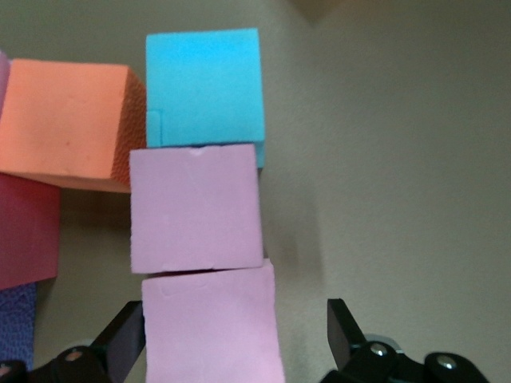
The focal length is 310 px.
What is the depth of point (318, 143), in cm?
21.3
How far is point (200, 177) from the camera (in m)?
0.142
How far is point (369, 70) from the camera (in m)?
0.220
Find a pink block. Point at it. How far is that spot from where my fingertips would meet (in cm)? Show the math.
Where the fingertips would meet: pixel (236, 305), depth ≈ 16.4 cm
Pink block: pixel (211, 330), depth ≈ 13.4 cm
Ahead = object depth − fingertip depth = 13.4 − 16.4 = -3.0 cm
Right of the fingertips ≈ -0.9 cm
Down from the fingertips ≈ 0.0 cm
Straight-line distance = √(ahead² + right² + down²) = √((-3.0)² + (-0.9)² + 0.0²) = 3.1 cm
